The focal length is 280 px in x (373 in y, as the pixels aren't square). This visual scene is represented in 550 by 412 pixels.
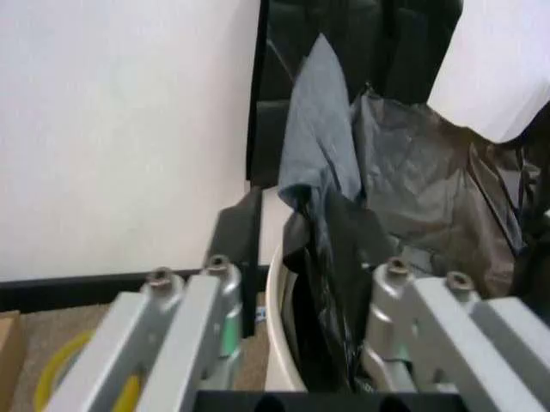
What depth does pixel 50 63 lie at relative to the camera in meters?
0.330

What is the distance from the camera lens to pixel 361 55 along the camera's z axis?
421mm

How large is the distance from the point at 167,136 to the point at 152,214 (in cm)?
11.0

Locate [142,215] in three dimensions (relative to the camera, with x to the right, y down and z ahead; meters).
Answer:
(-0.220, 0.010, 0.459)

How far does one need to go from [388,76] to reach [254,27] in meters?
0.220

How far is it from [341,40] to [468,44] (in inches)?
10.28

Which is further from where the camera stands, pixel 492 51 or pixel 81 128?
pixel 492 51

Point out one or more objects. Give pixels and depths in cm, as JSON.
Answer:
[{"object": "wall", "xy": [120, 129], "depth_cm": 38.9}]

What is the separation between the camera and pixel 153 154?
41.9 cm

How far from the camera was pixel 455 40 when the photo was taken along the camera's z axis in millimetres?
479

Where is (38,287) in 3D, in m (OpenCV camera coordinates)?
(-0.397, 0.101, 0.460)

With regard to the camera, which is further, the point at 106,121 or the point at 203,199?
the point at 203,199

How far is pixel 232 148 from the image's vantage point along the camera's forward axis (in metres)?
0.456

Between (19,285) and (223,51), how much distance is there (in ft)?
1.421

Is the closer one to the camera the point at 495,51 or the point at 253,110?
the point at 253,110

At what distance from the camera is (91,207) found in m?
0.425

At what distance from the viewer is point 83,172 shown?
0.399 m

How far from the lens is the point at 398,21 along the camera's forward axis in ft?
1.345
